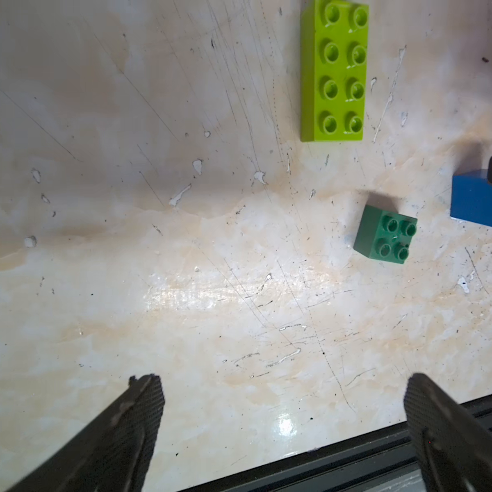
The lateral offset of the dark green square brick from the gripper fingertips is 0.070 meters right.
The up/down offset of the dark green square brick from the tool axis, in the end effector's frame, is 0.011 meters up.
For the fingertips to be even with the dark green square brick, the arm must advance 0.099 meters.
